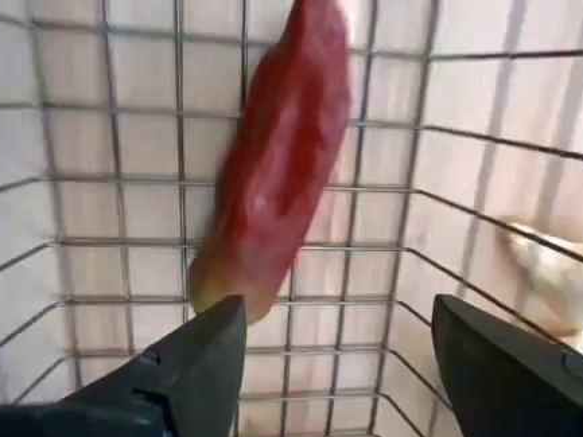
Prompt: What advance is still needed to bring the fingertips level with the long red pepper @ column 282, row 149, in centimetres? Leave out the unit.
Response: 5.9

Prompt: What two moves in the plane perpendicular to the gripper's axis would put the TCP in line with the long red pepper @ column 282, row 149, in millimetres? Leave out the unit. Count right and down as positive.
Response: (-17, -32)

